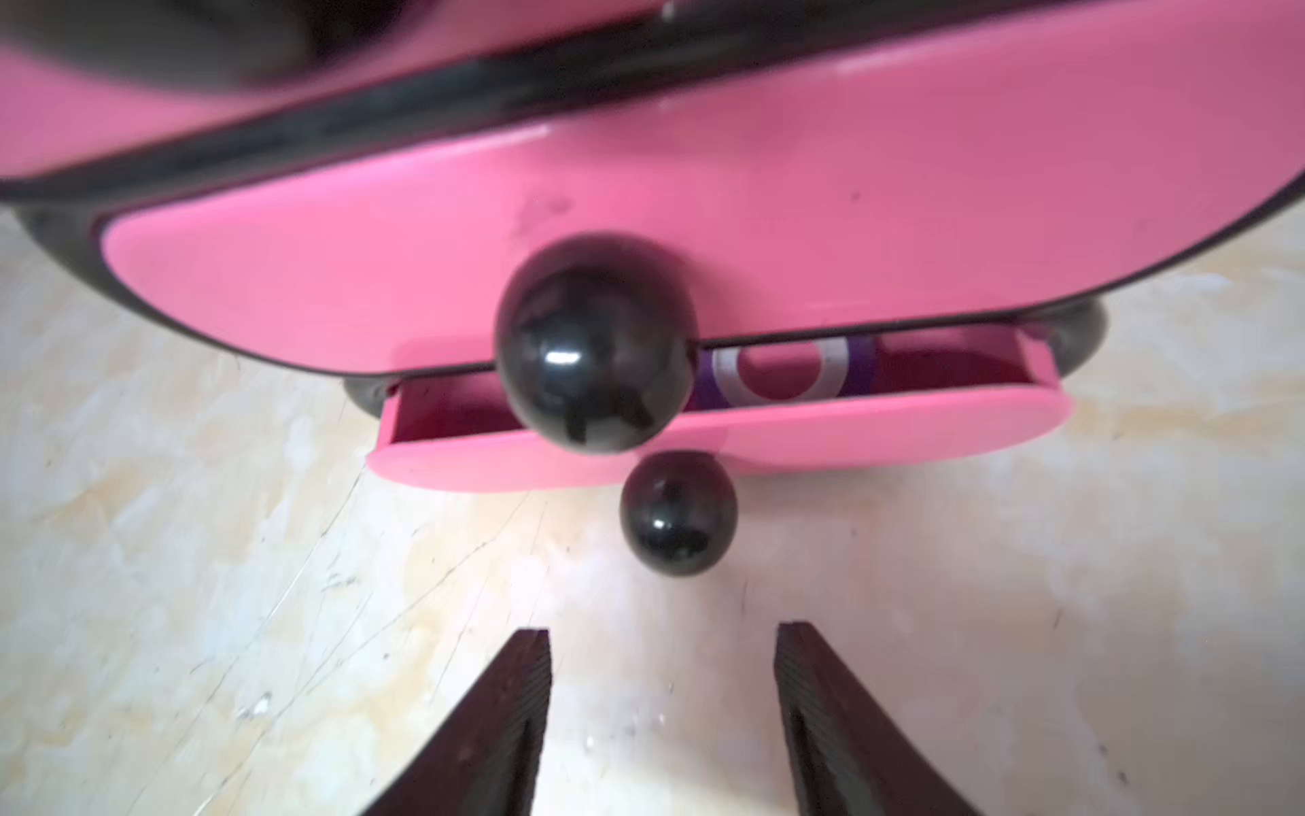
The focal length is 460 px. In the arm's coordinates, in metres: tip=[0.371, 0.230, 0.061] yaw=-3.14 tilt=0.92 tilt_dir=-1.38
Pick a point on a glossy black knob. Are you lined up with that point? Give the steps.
Glossy black knob: at (700, 525)
Spot straight below the gripper: (697, 652)
Offset right in the image ≈ 0.010 m
Offset up in the image ≈ 0.025 m
Image right, in the arm's axes = (cos(yaw), sin(yaw)) = (cos(-3.14), sin(-3.14)) = (-1.000, -0.002)
Image up, in the arm's axes = (-sin(yaw), cos(yaw)) = (0.002, -1.000)
Move = offset right × image right + offset up × image up = 0.010 × (-1.000, -0.002) + 0.025 × (0.002, -1.000) = (-0.010, -0.025) m
Target = tip + move = (0.371, 0.230) + (-0.010, -0.025) = (0.361, 0.205) m
Distance to move = √((-0.010)² + (-0.025)²) = 0.027 m
Lined up (within 0.02 m)? 0.027 ≥ 0.02, so no
